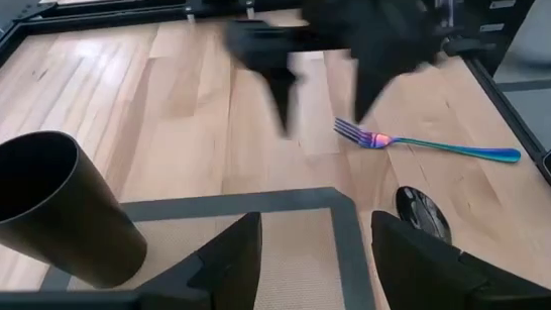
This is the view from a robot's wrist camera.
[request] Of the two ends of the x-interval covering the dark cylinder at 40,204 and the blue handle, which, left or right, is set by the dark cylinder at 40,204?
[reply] Left
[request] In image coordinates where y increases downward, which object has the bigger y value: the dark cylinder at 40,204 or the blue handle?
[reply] The dark cylinder
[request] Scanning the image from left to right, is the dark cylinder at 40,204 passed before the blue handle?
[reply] Yes
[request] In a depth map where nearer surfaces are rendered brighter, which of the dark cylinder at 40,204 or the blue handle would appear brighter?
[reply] The dark cylinder
